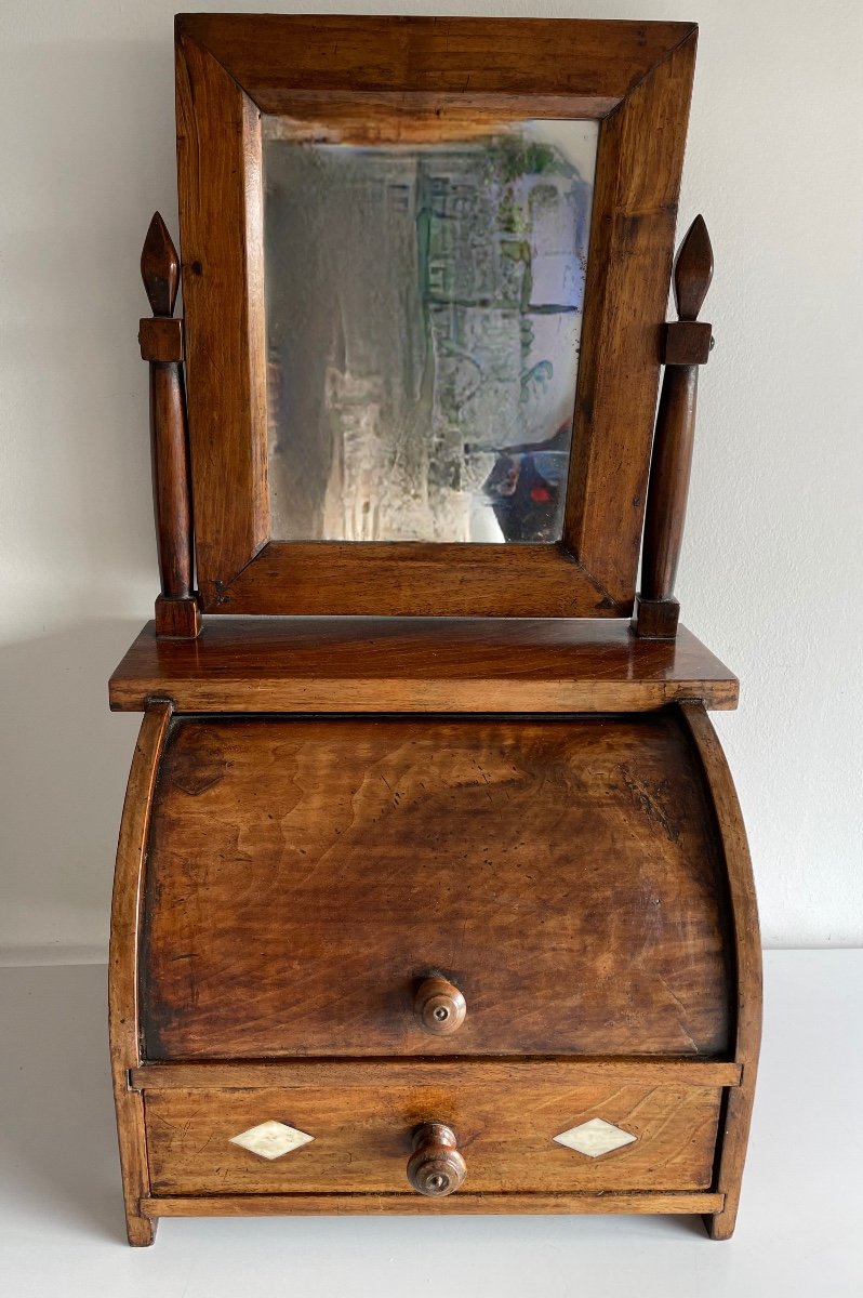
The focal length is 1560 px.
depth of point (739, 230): 87.8 cm.
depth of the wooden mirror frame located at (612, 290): 81.7 cm.
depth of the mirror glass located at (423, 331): 83.0 cm.
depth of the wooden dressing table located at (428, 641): 84.7 cm.
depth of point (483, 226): 81.7 cm.
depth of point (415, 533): 86.2 cm.
